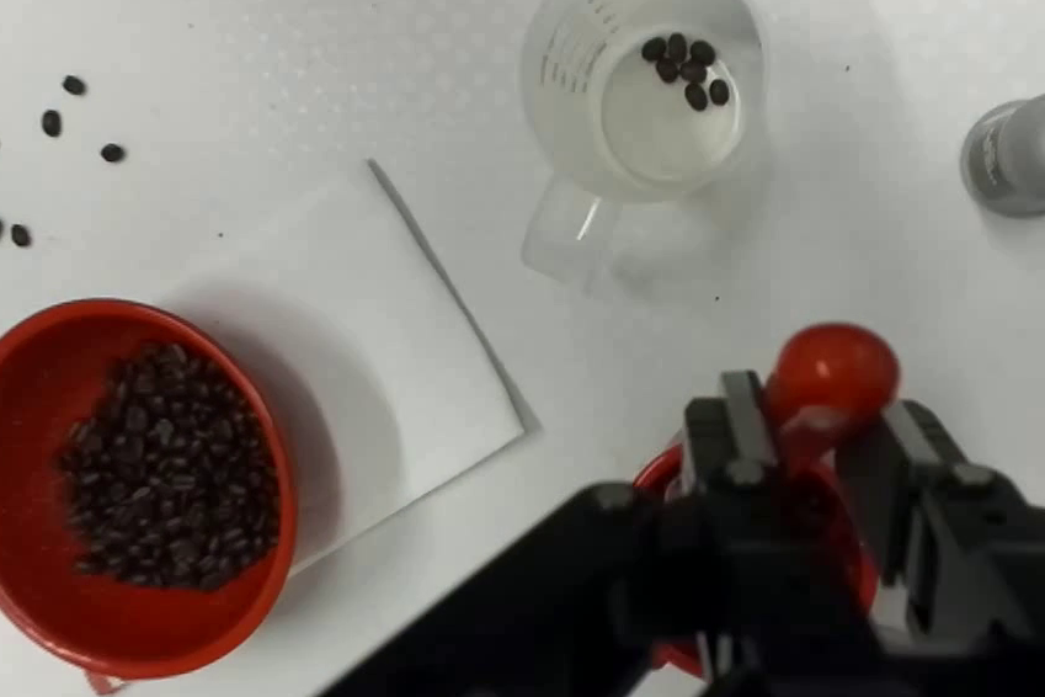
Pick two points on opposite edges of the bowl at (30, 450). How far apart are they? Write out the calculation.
Physical span ≈ 15.6 cm
Edge pixels: (29, 318), (213, 661)
Span in pixels = √((213 - 29)² + (661 - 318)²) = 389 px
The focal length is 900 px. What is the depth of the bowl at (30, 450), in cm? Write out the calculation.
Depth = focal length · physical span / span in pixels = 900 · 15.6 / 389 = 36.1 cm
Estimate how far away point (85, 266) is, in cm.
42.8
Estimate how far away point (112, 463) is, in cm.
40.8
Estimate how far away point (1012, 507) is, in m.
0.124
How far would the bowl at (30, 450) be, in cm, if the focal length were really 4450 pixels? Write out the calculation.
Depth = focal length · physical span / span in pixels = 4450 · 15.6 / 389 = 178.5 cm
